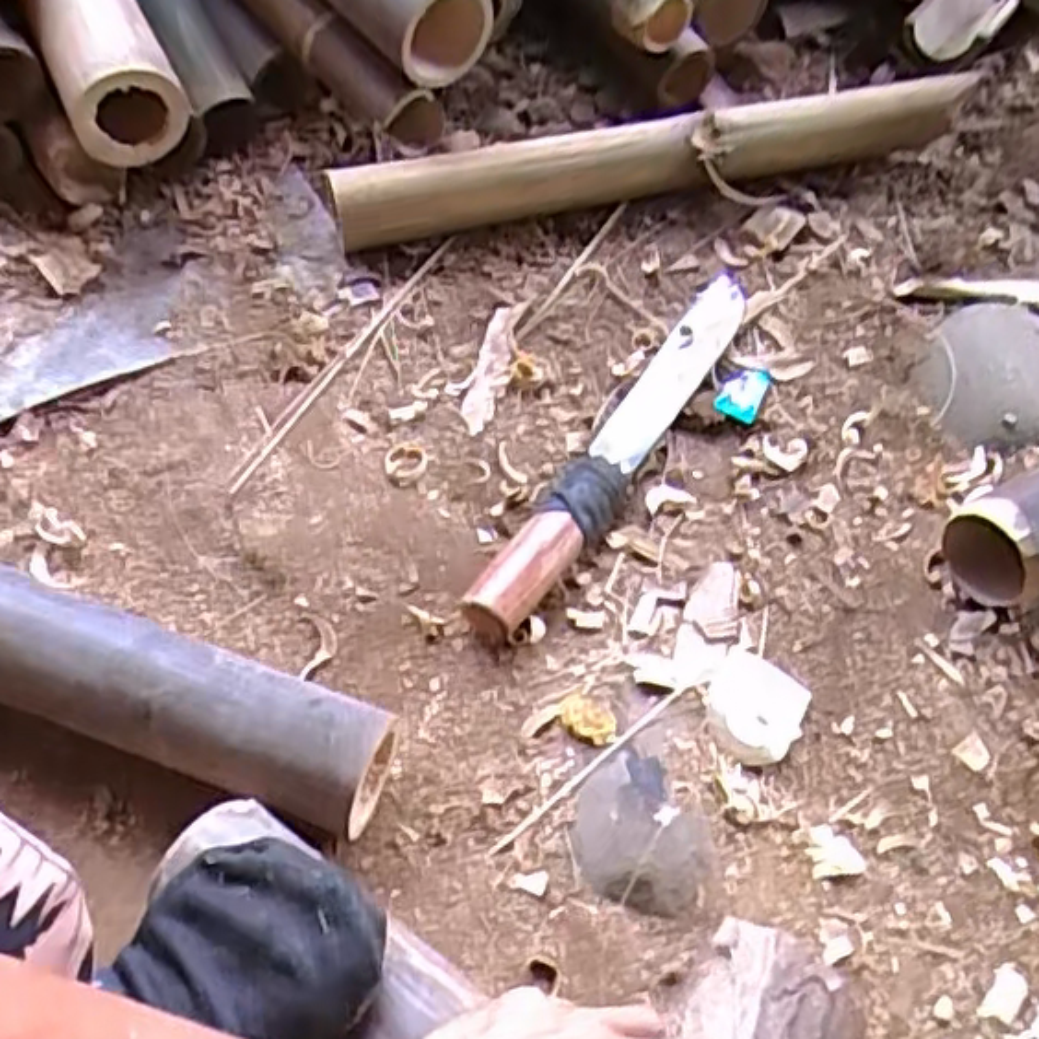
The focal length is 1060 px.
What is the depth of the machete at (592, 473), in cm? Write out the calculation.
Opposite edges: (745, 297), (478, 637)
Actual size ≈ 28.2 cm
Size in pixels = √((745 - 478)² + (637 - 297)²) = 432 px
Distance = focal length · actual size / size in pixels = 1060 · 28.2 / 432 = 69.2 cm
